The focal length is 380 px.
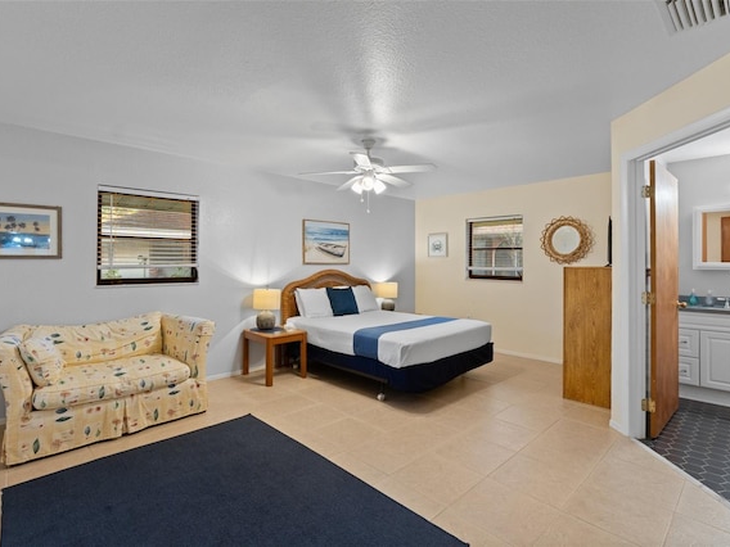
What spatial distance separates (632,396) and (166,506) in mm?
3258

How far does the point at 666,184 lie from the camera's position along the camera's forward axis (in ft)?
10.1

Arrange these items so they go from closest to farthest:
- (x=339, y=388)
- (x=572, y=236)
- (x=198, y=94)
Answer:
(x=198, y=94) → (x=339, y=388) → (x=572, y=236)

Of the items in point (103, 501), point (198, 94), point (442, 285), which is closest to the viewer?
point (103, 501)

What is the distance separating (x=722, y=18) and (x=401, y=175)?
3512mm

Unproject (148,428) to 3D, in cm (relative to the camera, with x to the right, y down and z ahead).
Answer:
(-176, 126, 309)

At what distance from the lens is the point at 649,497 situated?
2.16 meters

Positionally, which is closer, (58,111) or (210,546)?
(210,546)

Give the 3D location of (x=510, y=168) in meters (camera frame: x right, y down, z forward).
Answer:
(1.75, -1.26, 4.59)

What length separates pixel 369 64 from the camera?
2.24 metres

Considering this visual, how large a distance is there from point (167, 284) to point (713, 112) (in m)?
4.65

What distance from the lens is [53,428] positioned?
265 centimetres

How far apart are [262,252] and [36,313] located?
2.28 metres

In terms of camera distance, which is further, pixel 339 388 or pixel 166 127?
pixel 339 388

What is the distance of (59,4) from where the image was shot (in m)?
1.75

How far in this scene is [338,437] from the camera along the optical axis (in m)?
2.95

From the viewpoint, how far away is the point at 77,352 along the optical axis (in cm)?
325

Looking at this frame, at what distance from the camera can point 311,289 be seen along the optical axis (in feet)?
16.9

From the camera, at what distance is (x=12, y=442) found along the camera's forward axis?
2.49m

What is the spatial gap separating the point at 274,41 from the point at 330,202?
3.56 meters

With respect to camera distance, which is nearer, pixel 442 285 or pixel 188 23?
pixel 188 23

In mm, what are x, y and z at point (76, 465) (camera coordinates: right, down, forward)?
(-1916, 1276, 2527)

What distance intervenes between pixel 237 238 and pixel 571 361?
12.8 ft
